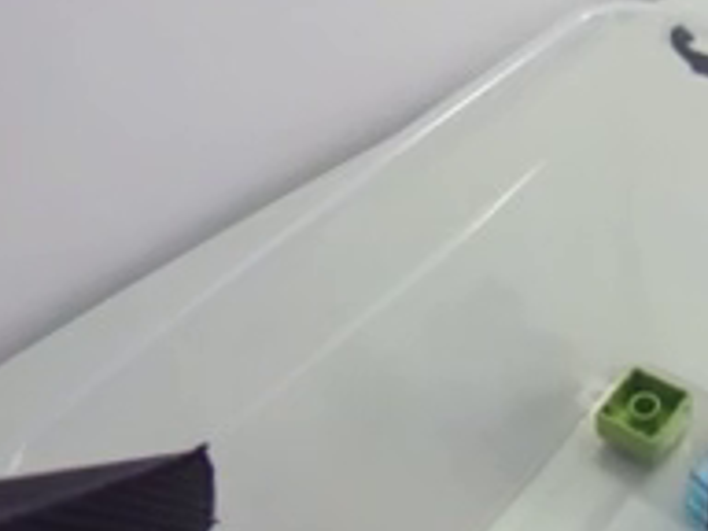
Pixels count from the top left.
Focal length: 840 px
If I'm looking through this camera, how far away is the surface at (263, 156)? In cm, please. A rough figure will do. The depth is 56 cm.
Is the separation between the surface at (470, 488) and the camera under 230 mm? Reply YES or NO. NO
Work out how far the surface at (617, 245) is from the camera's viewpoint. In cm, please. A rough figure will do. Its depth is about 34 cm.
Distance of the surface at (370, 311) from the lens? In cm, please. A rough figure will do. The depth is 27 cm.
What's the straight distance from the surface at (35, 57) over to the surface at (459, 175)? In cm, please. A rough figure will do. Roughly 29 cm.
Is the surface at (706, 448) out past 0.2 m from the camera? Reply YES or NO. YES
